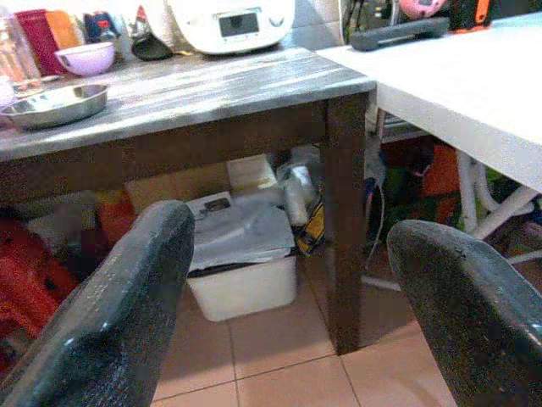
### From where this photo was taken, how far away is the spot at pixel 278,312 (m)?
Approximately 1.039m.

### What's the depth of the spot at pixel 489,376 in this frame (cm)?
The depth is 6.5cm.

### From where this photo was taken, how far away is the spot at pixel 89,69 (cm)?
It's roughly 83.8cm from the lens.

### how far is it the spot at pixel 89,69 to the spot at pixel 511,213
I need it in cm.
I get 95.9cm.

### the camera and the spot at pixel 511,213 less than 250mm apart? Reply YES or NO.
NO

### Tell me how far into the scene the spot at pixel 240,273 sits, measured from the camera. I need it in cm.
Somewhere near 93.4cm.

